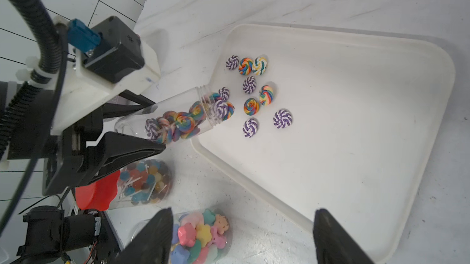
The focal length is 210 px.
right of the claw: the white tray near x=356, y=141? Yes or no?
Yes.
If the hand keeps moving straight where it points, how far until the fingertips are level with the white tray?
13.0 cm.
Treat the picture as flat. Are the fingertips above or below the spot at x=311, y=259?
Above.
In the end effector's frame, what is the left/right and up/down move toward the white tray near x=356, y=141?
Right 12.7 cm, down 5.5 cm.
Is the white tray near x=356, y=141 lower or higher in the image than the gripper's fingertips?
Higher.
